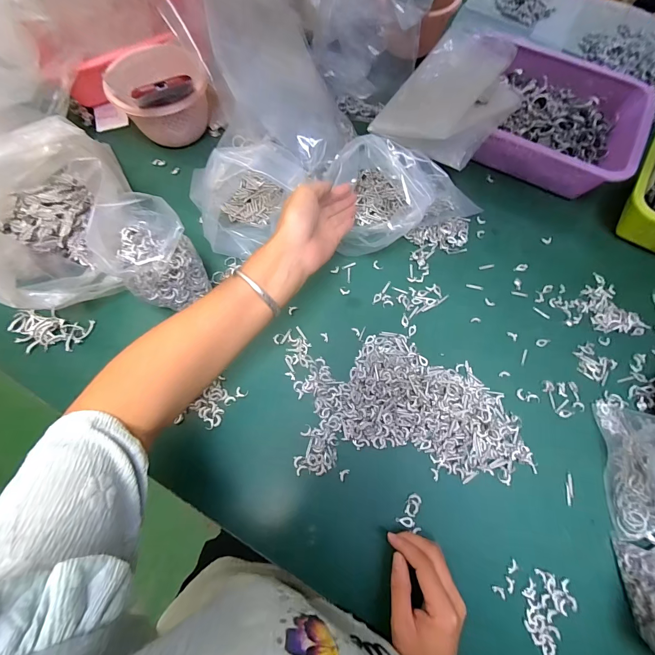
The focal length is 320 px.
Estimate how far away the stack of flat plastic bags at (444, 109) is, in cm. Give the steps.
Edges: (506, 39), (413, 149)
Real size ≈ 21.6 cm
Size in pixels = √((506 − 413)² + (149 − 39)²) = 144 px
Distance = focal length × real size / size in pixels = 320 × 21.6 / 144 = 48.0 cm
